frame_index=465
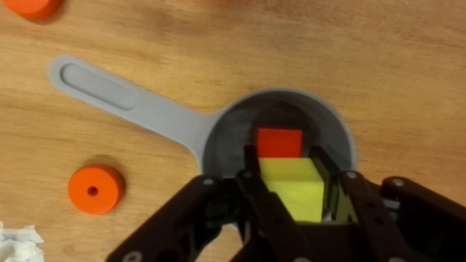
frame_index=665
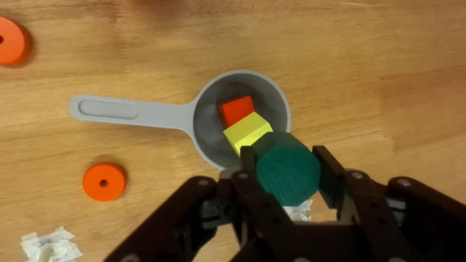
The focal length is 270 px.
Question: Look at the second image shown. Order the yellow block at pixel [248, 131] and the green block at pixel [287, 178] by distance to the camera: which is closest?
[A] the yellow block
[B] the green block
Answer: B

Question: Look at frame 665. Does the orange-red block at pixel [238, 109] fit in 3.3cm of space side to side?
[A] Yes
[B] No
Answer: A

